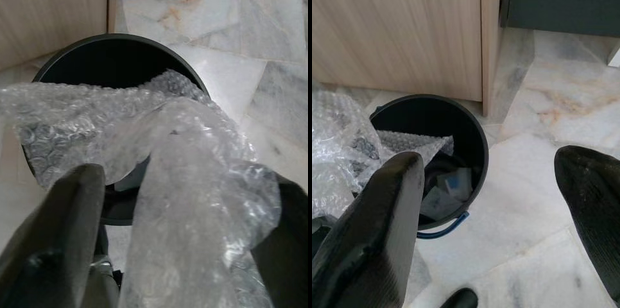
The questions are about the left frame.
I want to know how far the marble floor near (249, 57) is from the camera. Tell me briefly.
It's 796 mm away.
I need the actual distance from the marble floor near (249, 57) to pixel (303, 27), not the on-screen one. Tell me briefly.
Somewhere around 239 mm.
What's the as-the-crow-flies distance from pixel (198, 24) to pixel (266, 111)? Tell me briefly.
Close to 325 mm.
